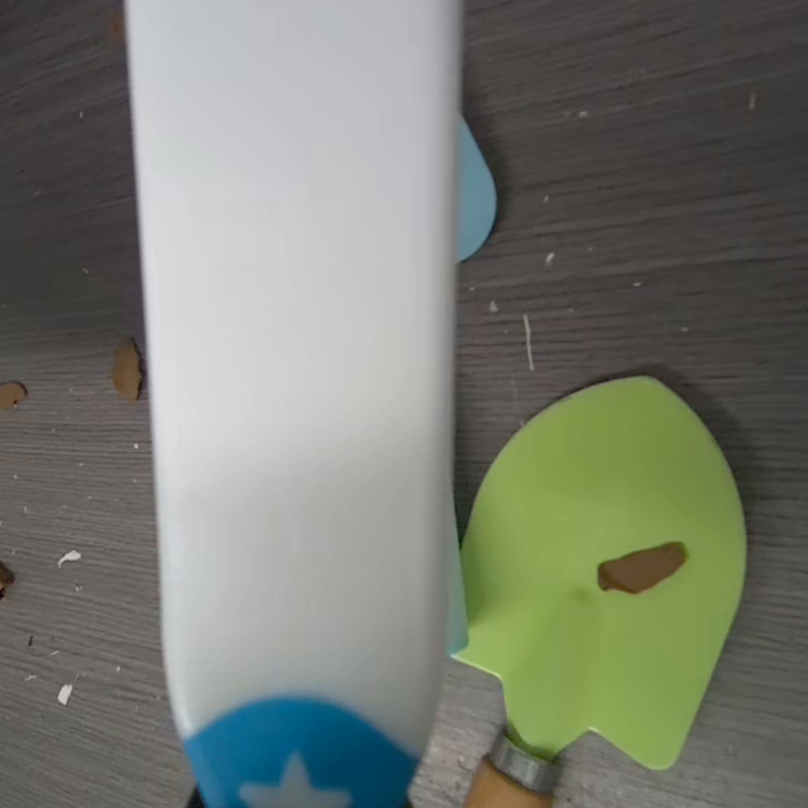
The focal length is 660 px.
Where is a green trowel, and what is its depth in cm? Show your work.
Location: (602, 546)
Opposite edges: (478, 666), (708, 678)
Span in pixels = √((708 − 478)² + (678 − 666)²) = 230 px
True span ≈ 6.3 cm
Distance = focal length × true span ÷ span in pixels = 660 × 6.3 ÷ 230 = 18.1 cm
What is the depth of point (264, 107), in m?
0.065
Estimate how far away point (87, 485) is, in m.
0.313
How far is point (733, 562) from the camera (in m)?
0.173
